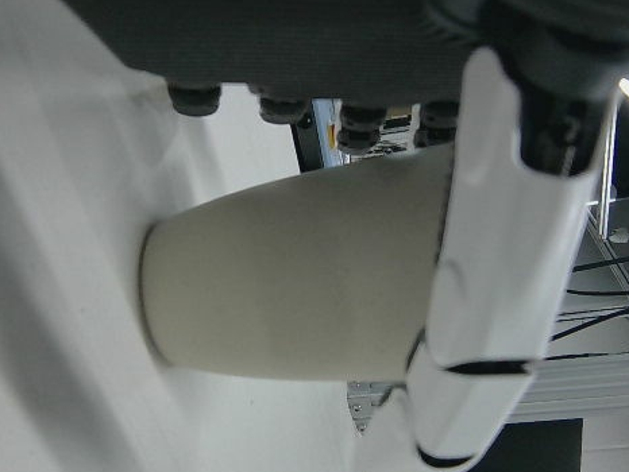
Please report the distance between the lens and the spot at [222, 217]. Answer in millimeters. 193 mm
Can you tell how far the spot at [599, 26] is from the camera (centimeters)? 6.2 cm
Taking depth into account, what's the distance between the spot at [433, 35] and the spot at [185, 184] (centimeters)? 18.3 cm
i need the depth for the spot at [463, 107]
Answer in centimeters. 7.9 cm
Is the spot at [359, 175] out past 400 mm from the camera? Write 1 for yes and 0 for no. 0
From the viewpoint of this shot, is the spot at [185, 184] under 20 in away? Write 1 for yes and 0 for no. 1
